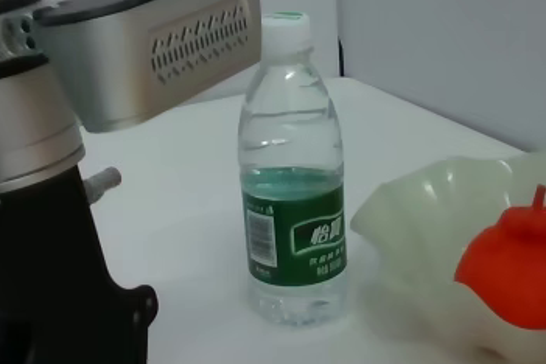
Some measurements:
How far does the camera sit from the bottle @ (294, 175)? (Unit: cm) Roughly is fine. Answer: About 52 cm.
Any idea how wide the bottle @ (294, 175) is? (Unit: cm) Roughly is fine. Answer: Looks like 6 cm.
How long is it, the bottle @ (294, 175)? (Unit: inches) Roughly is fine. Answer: Approximately 7 in.
